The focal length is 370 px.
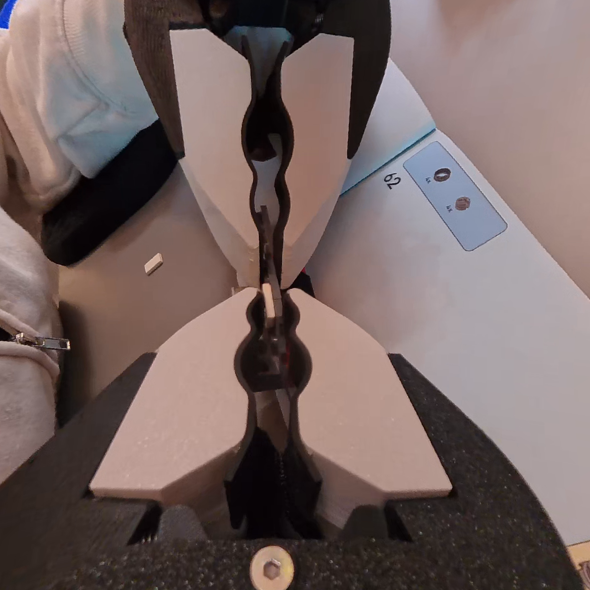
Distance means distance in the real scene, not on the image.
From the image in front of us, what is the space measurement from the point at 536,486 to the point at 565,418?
0.024 metres

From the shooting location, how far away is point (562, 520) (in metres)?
0.113

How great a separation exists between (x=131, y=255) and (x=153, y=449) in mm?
250

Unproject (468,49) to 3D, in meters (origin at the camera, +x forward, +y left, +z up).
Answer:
(0.186, -0.081, 0.115)

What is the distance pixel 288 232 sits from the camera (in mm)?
140

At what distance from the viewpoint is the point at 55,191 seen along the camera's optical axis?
31.1 centimetres

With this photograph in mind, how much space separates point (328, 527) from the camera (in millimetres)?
142

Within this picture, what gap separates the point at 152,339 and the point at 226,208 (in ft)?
0.464

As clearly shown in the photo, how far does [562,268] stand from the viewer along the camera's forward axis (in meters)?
0.136

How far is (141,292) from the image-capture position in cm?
26.5

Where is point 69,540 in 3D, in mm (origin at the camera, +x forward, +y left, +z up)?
(52, 35, -38)

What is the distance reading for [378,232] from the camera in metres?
0.179

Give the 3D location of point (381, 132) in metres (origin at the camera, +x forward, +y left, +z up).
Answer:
(0.196, -0.043, 0.082)

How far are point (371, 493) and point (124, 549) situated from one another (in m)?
0.040

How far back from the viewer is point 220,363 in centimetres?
9.0

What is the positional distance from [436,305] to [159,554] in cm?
13.4

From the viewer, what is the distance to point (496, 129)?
166 millimetres

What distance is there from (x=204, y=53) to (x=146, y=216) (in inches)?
7.32
